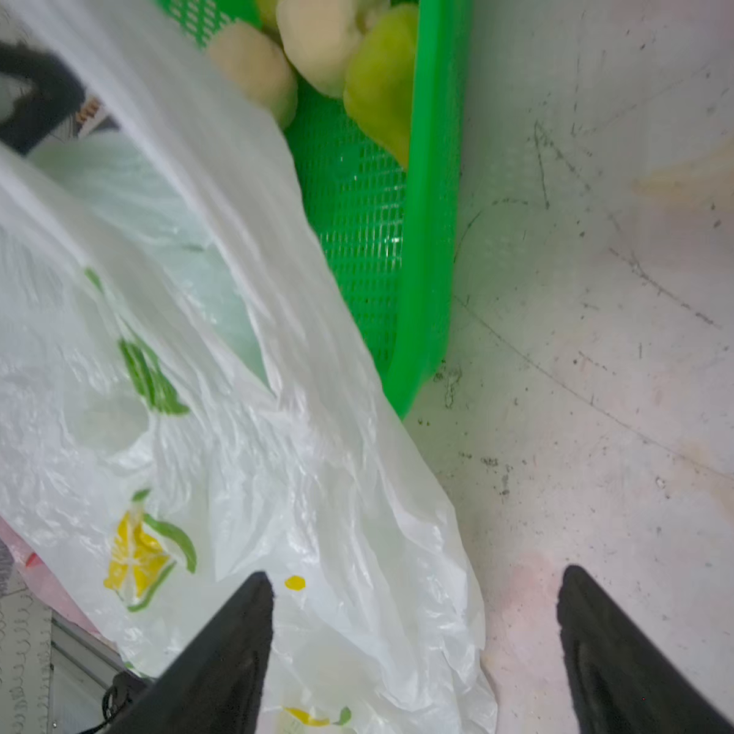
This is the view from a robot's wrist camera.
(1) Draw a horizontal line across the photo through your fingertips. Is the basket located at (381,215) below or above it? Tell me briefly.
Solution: In the photo, the basket located at (381,215) is above the fingertips.
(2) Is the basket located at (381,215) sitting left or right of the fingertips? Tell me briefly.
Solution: Left!
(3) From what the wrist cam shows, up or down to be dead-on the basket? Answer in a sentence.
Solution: Nudge it up.
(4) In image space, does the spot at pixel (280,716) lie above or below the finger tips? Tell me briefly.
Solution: The spot at pixel (280,716) appears below the finger tips in the image.
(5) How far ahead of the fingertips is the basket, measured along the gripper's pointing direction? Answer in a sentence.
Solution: That'd be 24.2 cm.
